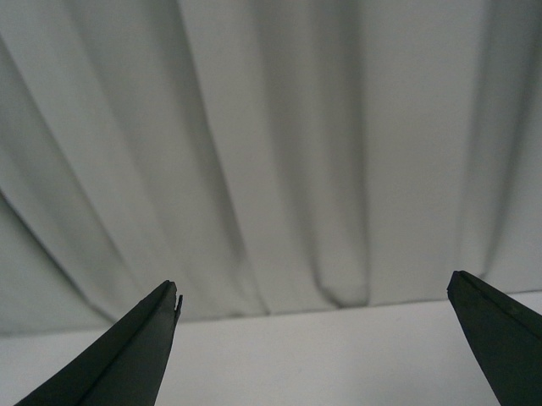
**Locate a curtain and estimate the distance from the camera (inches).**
(272,127), 10.4 inches

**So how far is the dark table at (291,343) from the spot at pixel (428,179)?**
Not visible.

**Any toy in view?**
No.

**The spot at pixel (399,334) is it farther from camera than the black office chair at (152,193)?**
Black office chair not visible.

